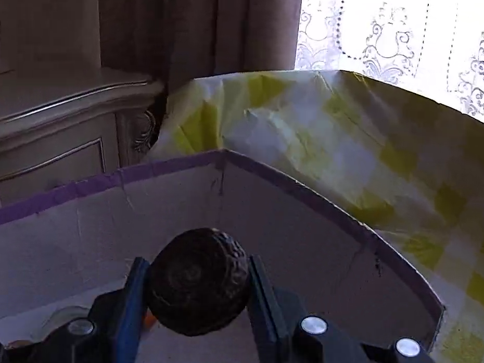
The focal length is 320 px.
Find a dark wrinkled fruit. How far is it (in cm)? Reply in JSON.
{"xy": [195, 287], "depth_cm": 10.3}
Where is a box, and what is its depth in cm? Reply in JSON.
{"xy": [30, 259], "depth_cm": 25.4}
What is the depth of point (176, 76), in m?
0.54
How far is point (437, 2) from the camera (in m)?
0.36
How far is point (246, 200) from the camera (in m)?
0.31
